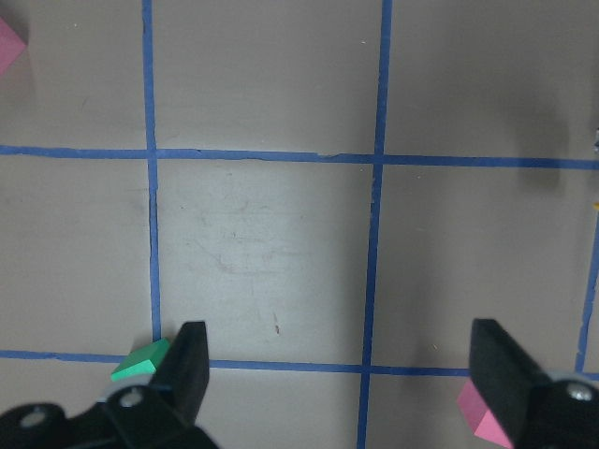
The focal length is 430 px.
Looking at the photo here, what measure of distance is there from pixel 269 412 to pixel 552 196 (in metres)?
0.393

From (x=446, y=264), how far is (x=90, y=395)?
0.431 m

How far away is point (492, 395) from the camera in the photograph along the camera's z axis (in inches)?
4.76

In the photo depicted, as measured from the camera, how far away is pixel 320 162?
18.10 inches

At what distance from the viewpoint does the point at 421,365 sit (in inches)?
19.01

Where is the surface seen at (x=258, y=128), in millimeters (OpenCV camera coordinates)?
(-47, -100, 457)

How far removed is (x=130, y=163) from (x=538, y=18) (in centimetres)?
45.1

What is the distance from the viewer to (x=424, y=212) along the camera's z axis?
0.463 metres

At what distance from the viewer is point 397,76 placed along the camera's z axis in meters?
0.448

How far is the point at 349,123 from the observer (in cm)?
45.4

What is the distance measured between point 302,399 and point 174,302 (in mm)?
182

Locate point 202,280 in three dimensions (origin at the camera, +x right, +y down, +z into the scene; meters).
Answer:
(-0.111, 0.062, 0.478)

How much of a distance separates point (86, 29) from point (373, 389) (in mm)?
496

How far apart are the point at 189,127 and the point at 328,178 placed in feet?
0.515

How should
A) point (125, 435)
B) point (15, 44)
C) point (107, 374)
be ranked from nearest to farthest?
point (125, 435) < point (15, 44) < point (107, 374)

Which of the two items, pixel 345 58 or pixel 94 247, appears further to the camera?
pixel 94 247

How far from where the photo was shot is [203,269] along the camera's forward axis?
476 mm

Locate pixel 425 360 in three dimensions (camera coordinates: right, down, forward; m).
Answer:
(0.136, 0.153, 0.482)

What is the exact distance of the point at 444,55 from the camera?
0.446 meters

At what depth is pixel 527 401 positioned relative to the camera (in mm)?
102

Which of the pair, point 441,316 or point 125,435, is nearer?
point 125,435

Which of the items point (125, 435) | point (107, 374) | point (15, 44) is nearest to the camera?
point (125, 435)
